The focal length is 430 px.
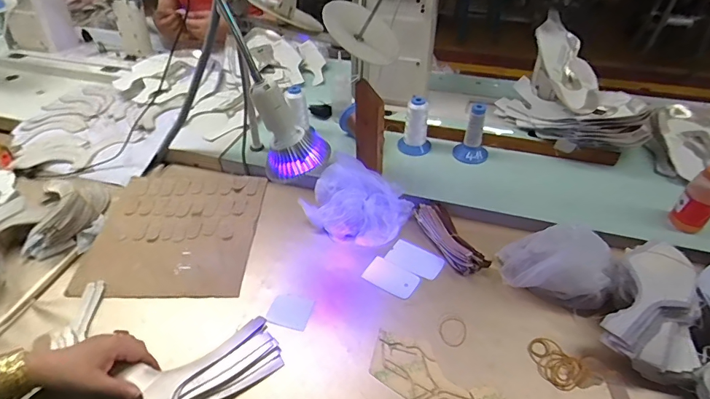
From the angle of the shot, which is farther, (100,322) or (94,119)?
(94,119)

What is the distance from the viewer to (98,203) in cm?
78.8

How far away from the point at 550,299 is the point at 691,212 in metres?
0.273

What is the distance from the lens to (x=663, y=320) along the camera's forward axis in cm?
52.3

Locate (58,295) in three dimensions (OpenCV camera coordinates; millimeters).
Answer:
(-458, 149, 658)

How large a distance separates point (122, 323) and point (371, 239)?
398mm

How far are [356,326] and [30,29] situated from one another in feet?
4.005

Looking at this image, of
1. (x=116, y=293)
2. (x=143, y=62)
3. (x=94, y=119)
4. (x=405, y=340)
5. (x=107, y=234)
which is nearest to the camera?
(x=405, y=340)

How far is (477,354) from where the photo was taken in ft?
1.876

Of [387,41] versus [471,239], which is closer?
[387,41]

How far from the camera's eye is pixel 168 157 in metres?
0.884

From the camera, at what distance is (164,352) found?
59.3 cm

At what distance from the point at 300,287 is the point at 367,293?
0.102m

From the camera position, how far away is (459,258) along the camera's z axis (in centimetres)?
65.7

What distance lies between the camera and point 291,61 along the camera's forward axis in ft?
3.694

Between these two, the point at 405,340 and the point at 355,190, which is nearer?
the point at 405,340

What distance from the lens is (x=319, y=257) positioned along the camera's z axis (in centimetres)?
69.7

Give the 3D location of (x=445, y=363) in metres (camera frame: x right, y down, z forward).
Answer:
(0.120, 0.217, 0.562)

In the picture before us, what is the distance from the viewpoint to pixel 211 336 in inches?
23.84

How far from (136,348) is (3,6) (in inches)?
36.44

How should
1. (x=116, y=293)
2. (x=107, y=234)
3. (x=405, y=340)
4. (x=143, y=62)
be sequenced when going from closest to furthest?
(x=405, y=340), (x=116, y=293), (x=107, y=234), (x=143, y=62)

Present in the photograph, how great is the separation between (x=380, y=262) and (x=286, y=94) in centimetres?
40.4

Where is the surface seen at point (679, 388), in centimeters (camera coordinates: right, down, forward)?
(39.1, 22.8, 51.3)
